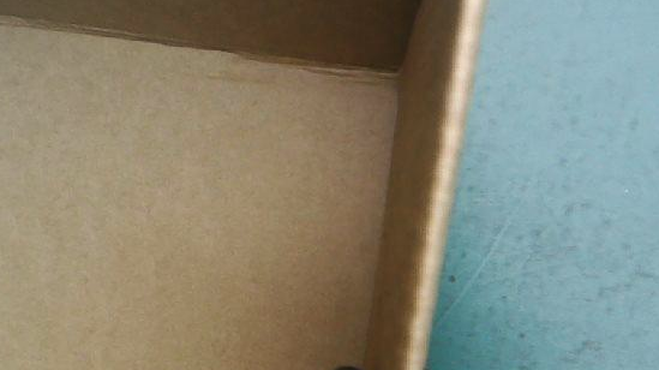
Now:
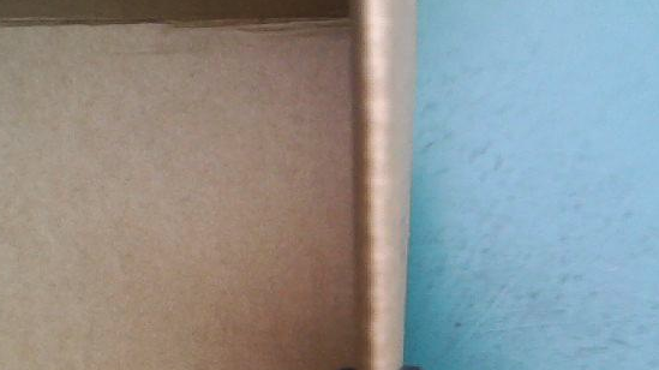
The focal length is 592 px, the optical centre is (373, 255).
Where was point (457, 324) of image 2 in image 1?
[452, 279]
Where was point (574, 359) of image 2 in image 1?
[595, 302]
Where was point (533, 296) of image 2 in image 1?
[537, 235]
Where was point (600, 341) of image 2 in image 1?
[623, 277]
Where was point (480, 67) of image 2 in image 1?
out of view
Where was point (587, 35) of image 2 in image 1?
out of view
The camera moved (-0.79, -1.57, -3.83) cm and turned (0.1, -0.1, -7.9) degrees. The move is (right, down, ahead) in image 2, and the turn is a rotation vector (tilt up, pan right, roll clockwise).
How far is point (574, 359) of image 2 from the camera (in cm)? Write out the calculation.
In image 1: (595, 302)
Lens distortion: small
Without the rotation = (595, 302) rotated by (-0.1, 0.1, 7.9) degrees = (588, 333)
Disparity in y = 333 − 359 = -26 px
Pixels from centre = 333 − 255 = 78 px
Depth = (focal length × move down − pixels from centre × move ahead) ÷ disparity = (592 × (-1.57) − 78 × (-3.83)) ÷ (-26) = (-929.44 − (-298.74)) ÷ (-26) = -630.7 ÷ (-26) = 24.3 cm
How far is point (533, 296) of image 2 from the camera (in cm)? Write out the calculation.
In image 1: (537, 235)
Lens distortion: small
Without the rotation = (537, 235) rotated by (-0.1, 0.1, 7.9) degrees = (539, 259)
Disparity in y = 259 − 296 = -37 px
Pixels from centre = 259 − 255 = 4 px
Depth = (focal length × move down − pixels from centre × move ahead) ÷ disparity = (592 × (-1.57) − 4 × (-3.83)) ÷ (-37) = (-929.44 − (-15.32)) ÷ (-37) = -914.12 ÷ (-37) = 24.7 cm
